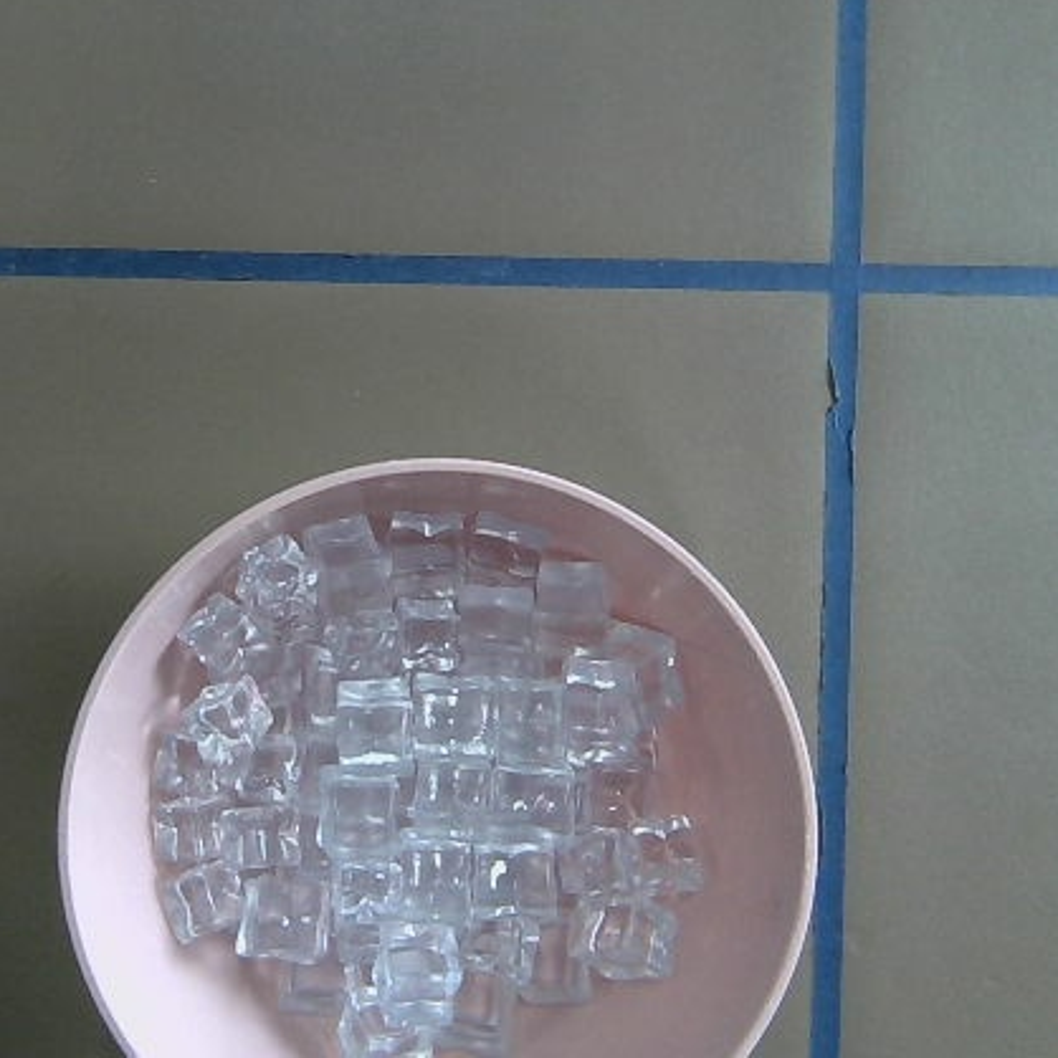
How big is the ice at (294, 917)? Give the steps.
True size ≈ 2.6 cm
Edge pixels: (243, 911), (328, 922)
Apparent size = sqrt((328 - 243)^2 + (922 - 911)^2) = 86 px
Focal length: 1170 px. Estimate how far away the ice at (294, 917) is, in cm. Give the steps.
Depth = focal length * true size / apparent size = 1170 * 2.6 / 86 = 35.4 cm
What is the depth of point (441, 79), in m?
0.406
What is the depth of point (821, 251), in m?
0.405
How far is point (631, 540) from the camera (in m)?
0.321
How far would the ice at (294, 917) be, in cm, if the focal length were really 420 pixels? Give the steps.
Depth = focal length * true size / apparent size = 420 * 2.6 / 86 = 12.7 cm
